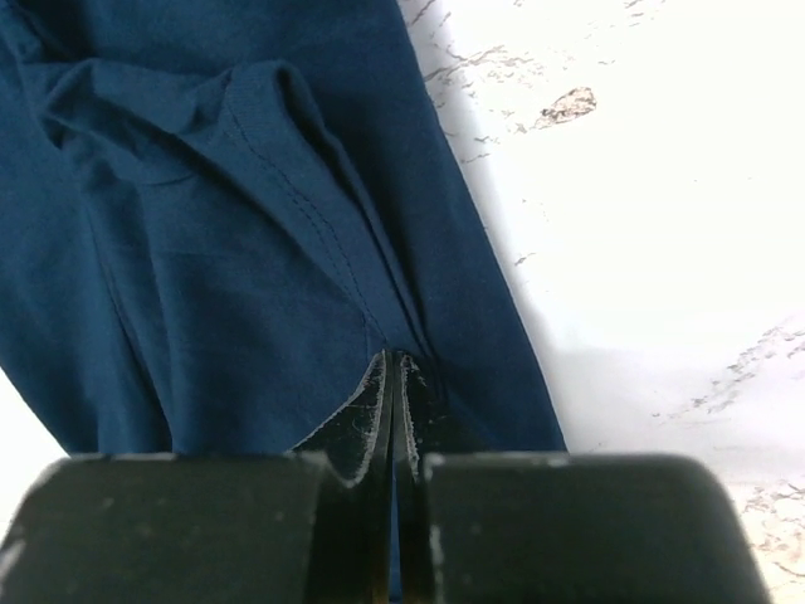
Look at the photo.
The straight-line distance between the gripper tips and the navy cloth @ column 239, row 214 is 6 cm.
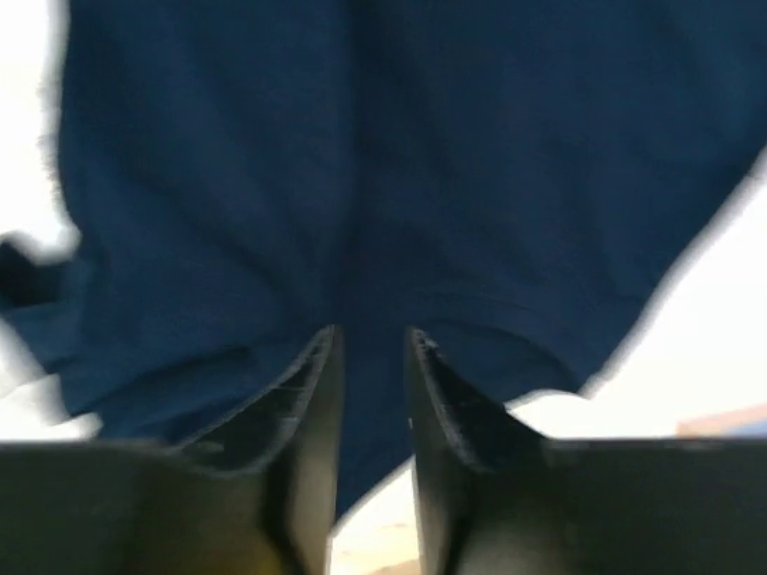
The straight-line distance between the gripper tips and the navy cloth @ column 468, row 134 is 12 cm.
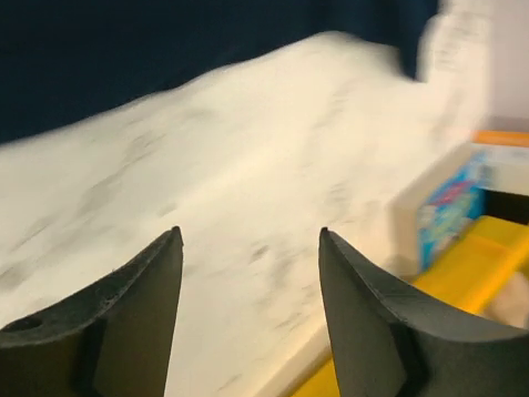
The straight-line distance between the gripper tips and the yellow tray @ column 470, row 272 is 30 cm.
